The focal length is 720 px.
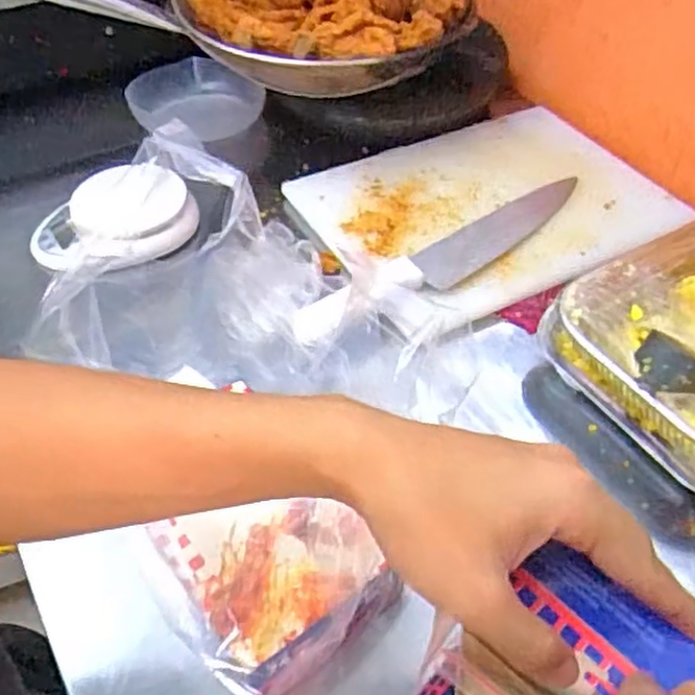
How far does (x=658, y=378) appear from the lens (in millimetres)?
544

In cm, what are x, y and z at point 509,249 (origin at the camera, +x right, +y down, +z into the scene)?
(15.1, -9.0, 66.2)

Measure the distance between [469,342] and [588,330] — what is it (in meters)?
0.108

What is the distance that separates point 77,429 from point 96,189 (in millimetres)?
486

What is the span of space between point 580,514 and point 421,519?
6.0cm

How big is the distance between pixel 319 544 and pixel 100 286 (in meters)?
0.392

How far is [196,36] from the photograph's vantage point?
0.698 metres

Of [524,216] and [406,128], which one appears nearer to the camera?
[524,216]

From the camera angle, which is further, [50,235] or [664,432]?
[50,235]

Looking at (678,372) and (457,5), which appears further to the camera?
(457,5)

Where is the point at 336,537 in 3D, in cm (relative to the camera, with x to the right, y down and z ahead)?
(-0.6, 11.3, 42.5)

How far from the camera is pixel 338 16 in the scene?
690 mm

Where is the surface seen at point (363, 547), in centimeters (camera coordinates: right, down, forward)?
(1.0, 11.7, 41.9)

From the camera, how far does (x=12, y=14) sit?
0.783 metres

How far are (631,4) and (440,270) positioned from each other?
351mm

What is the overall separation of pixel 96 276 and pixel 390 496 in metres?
0.508

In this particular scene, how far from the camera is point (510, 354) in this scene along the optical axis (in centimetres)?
61.6

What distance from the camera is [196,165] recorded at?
315 mm

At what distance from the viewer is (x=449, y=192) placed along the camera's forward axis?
0.725 m

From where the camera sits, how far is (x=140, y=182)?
70.3 centimetres

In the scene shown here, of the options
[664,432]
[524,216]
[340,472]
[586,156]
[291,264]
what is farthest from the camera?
[586,156]

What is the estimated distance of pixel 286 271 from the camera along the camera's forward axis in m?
0.617

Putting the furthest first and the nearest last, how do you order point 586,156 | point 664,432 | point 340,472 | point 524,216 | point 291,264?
point 586,156 → point 524,216 → point 291,264 → point 664,432 → point 340,472
